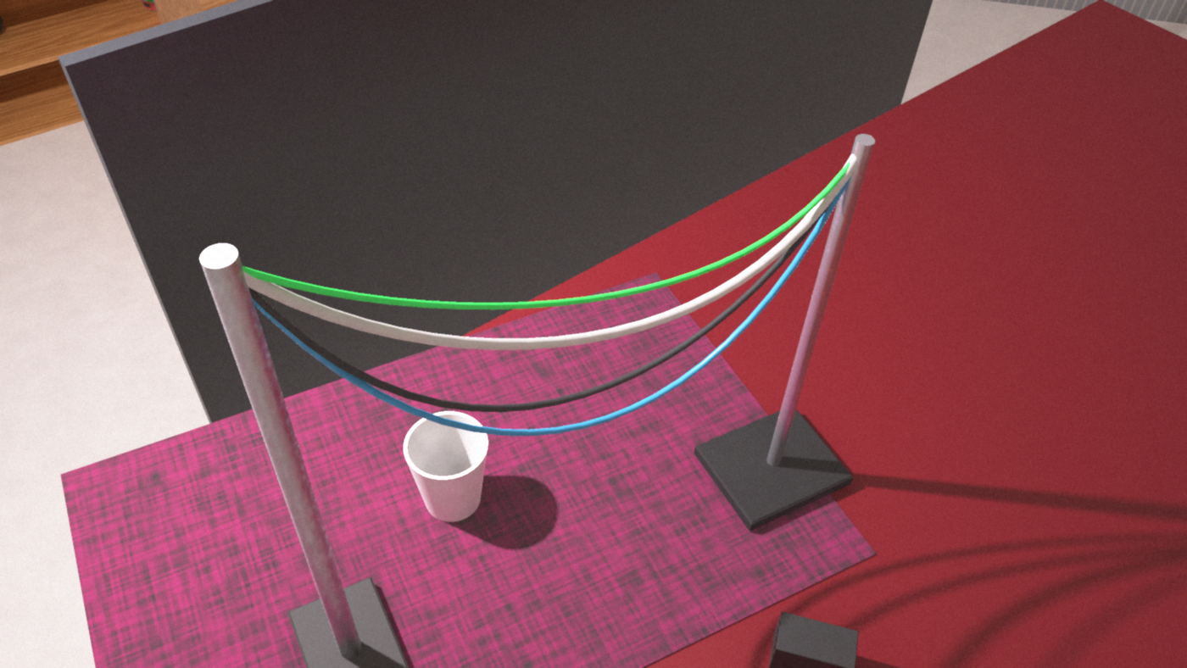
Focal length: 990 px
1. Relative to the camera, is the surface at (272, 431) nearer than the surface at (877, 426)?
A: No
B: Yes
B: Yes
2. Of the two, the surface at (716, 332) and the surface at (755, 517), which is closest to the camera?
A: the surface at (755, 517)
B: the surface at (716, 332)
A: the surface at (755, 517)
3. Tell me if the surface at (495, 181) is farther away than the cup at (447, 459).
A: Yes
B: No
A: Yes
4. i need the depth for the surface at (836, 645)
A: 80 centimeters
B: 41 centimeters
A: 80 centimeters
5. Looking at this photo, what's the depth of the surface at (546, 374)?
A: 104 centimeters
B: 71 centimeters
A: 104 centimeters
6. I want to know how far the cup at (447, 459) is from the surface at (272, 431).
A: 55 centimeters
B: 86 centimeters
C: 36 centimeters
C: 36 centimeters
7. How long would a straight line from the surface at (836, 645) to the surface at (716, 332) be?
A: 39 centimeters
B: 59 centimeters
A: 39 centimeters
